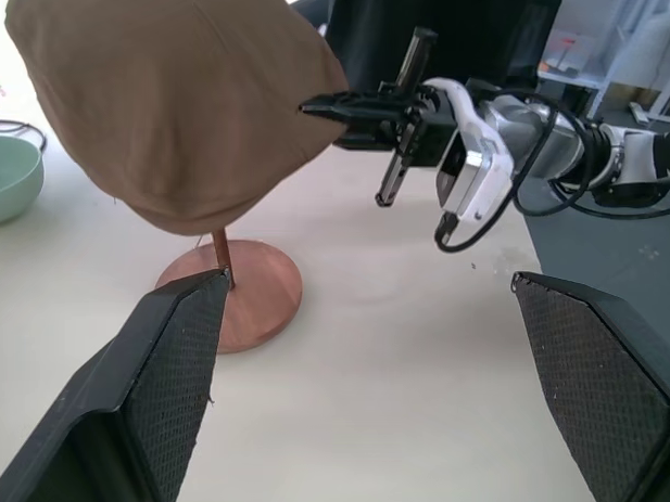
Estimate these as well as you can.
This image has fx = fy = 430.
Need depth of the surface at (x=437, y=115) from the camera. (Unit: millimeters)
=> 285 mm
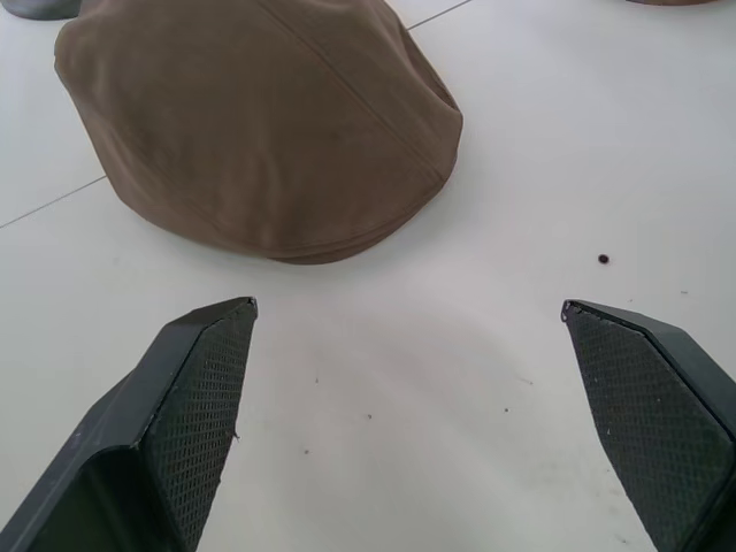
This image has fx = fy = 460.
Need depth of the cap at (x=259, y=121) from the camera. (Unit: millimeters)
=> 218 mm
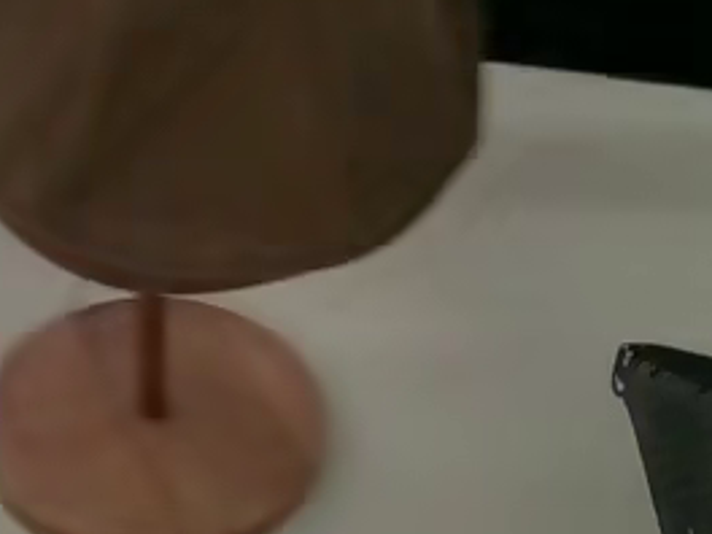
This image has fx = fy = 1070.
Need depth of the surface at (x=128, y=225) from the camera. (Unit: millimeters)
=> 265 mm
